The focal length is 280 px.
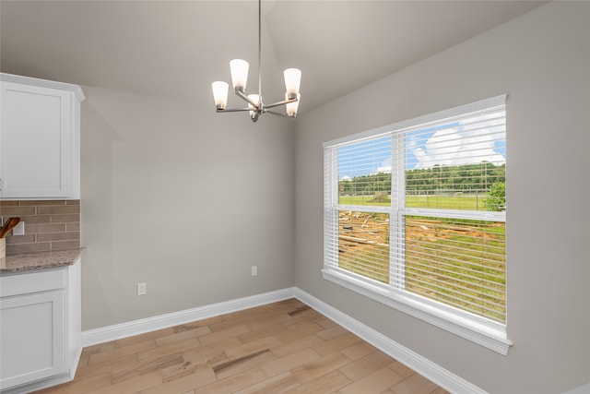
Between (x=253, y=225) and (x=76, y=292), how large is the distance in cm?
184

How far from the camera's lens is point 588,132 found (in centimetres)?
145

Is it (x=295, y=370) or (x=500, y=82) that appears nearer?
(x=500, y=82)

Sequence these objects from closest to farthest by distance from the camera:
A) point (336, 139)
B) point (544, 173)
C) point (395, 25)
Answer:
point (544, 173) < point (395, 25) < point (336, 139)

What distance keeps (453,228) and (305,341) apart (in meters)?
1.70

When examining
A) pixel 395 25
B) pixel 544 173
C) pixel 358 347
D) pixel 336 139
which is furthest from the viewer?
pixel 336 139

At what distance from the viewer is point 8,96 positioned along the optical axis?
2.11 m

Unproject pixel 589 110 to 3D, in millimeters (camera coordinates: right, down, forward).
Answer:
(1503, -442, 1449)

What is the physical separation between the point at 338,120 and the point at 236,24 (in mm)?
1356

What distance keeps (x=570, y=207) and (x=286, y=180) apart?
2799 millimetres

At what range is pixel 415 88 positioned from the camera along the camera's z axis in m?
2.32

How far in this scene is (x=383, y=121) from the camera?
2586 mm

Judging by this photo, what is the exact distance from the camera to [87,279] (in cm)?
270

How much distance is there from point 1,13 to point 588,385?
3.49 meters

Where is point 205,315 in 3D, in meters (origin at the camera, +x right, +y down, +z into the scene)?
(-1.03, 1.35, 3.25)

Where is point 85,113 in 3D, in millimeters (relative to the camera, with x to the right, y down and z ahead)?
(-1975, -790, 2676)

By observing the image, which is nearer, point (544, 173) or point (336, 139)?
point (544, 173)

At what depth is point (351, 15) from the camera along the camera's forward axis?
2.21 metres

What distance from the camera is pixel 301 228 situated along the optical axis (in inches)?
148

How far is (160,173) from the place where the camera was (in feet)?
9.87

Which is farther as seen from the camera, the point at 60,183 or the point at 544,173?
the point at 60,183

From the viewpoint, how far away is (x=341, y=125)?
3.08m

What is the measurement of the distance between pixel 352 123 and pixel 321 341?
2.20m
